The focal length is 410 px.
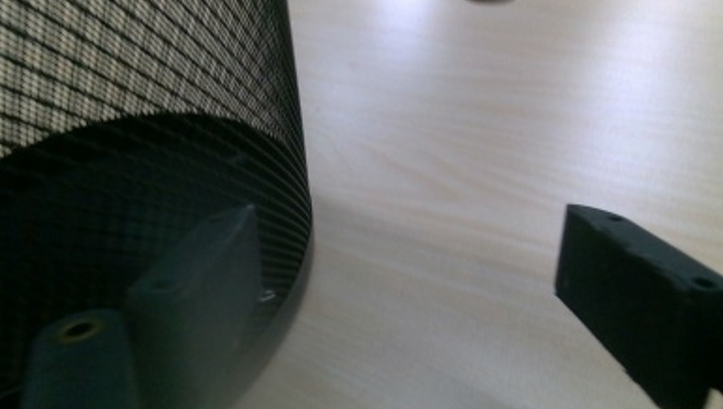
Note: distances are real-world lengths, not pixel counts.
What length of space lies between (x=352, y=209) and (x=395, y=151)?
4.9cm

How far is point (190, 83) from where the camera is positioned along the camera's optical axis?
0.088 metres

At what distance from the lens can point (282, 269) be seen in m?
0.151

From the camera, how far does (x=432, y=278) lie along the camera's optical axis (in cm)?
17.3

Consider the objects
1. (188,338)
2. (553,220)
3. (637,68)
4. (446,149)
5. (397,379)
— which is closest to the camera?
(188,338)

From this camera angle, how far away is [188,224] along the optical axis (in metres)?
0.094

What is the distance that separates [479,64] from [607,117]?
0.312ft

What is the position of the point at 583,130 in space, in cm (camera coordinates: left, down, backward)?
(-12.9, -4.3, -23.3)

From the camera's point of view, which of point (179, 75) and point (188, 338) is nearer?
point (188, 338)

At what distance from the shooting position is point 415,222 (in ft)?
0.641

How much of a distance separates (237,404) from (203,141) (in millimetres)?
98

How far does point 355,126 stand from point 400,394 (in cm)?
15.8

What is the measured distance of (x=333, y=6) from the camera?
0.390 m

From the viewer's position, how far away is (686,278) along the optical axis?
2.59 inches

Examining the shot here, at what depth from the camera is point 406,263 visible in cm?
17.9

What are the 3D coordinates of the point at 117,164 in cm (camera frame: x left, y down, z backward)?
(4.8, -0.8, -8.1)

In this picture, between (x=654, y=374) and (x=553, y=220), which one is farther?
(x=553, y=220)

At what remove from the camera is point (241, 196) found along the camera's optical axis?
109mm

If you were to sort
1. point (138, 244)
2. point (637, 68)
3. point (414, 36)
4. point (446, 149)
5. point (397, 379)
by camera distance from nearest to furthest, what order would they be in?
1. point (138, 244)
2. point (397, 379)
3. point (446, 149)
4. point (637, 68)
5. point (414, 36)

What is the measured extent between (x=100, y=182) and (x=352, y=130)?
0.590 feet

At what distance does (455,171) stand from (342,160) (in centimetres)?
6.2

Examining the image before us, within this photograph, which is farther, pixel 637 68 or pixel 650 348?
pixel 637 68

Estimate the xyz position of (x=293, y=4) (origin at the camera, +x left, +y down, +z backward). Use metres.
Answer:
(0.066, -0.197, -0.401)
